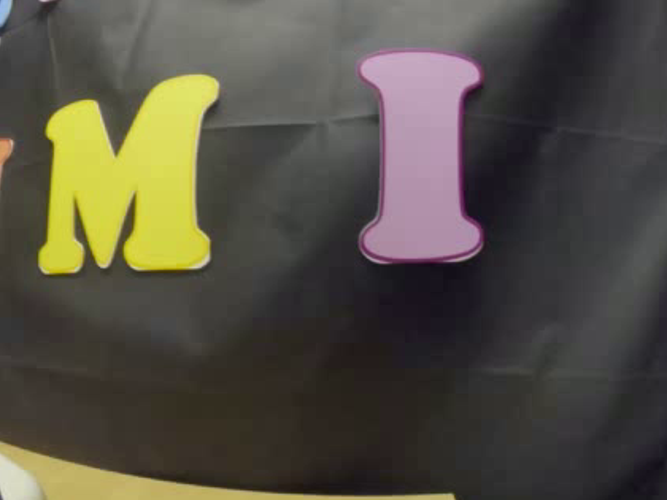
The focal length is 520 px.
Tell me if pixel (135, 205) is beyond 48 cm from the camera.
yes

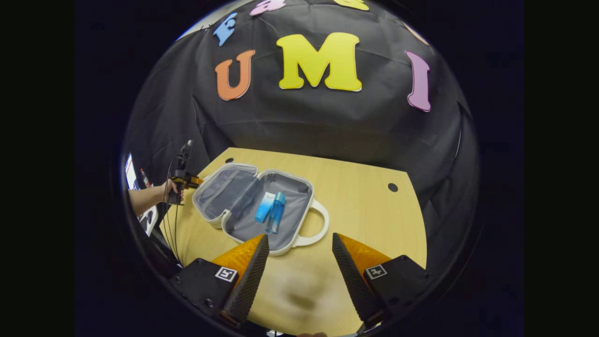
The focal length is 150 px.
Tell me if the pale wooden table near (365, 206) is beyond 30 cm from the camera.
yes

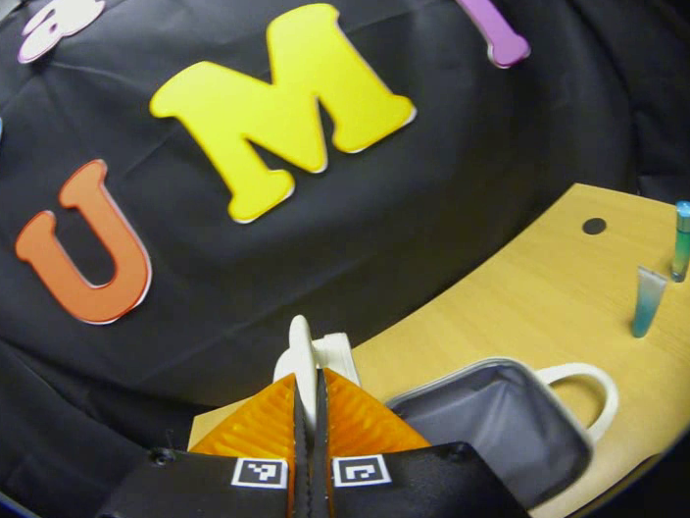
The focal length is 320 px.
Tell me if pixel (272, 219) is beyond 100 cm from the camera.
no

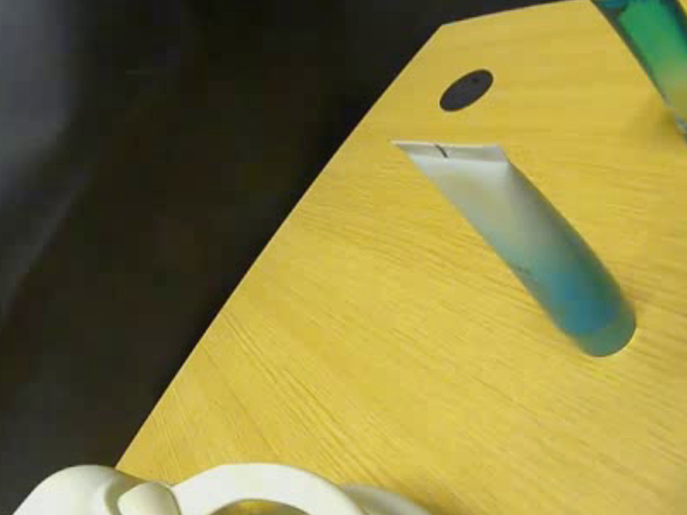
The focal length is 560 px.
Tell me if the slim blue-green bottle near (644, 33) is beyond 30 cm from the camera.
no

